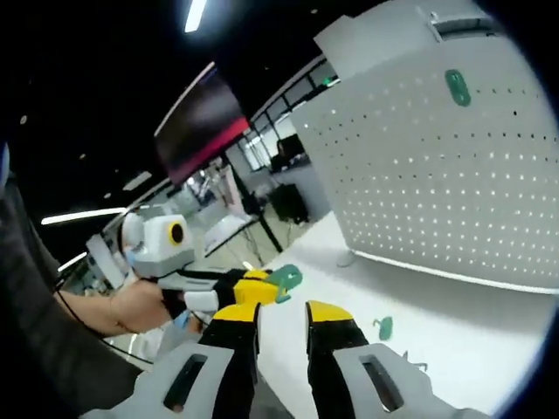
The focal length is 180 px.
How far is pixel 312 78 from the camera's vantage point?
10.170 ft

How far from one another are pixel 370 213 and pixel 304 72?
4.073 m

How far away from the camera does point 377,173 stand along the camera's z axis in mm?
272

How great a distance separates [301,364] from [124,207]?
6.202 metres

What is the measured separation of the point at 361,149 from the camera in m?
0.272

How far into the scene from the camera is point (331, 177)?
370mm

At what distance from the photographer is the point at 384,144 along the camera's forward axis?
9.13 inches

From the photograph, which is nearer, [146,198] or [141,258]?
[141,258]

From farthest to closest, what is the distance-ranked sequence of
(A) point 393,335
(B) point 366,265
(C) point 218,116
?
(C) point 218,116 > (B) point 366,265 > (A) point 393,335

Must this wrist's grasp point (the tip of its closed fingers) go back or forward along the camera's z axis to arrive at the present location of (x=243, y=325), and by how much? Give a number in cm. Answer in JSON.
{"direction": "back", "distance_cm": 5.3}

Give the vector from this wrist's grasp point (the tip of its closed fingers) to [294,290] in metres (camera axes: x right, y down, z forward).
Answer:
(0.019, 0.134, 0.318)

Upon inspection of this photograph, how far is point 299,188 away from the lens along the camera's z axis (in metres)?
2.721

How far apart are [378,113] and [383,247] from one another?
270mm

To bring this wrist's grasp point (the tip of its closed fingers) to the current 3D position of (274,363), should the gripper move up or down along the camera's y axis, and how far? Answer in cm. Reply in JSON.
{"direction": "down", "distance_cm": 22.5}

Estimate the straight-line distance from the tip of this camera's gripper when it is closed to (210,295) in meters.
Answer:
0.080

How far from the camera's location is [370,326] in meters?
0.258

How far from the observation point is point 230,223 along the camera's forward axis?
890 millimetres

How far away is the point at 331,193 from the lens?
1.308ft

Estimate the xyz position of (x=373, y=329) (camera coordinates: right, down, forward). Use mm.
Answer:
(156, 196, 248)

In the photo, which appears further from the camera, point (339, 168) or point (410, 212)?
point (339, 168)

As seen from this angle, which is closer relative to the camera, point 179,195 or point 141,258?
point 141,258

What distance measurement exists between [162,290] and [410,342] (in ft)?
1.145

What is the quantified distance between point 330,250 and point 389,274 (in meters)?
0.209

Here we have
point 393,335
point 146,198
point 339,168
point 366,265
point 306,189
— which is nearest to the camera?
point 393,335

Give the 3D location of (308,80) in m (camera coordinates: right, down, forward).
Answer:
(0.560, -2.940, 3.207)

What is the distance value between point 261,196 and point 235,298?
4.439 meters

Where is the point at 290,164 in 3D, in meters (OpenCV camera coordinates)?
(0.119, -0.822, 2.872)
